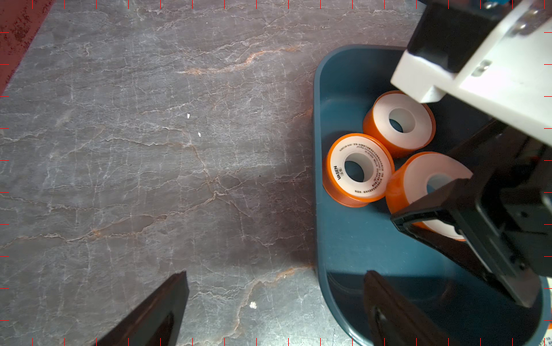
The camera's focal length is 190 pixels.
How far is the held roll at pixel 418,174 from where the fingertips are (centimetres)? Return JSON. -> {"estimate_cm": 15.5}
